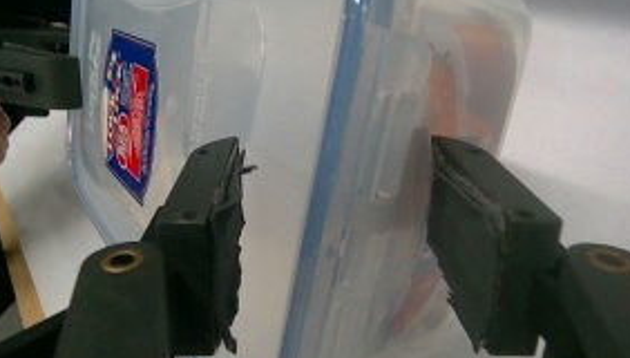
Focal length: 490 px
**What's farther from the viewpoint: the spot at (331,289) or the spot at (123,83)? Reply in plain English.**
The spot at (123,83).

**What's farther from the viewpoint: the spot at (401,148) or the spot at (141,72)? Reply in plain English.**
The spot at (141,72).

**Work out how far the spot at (378,287) is from the camera's viewpoint. Reply in plain English.**
Its depth is about 10.3 cm.

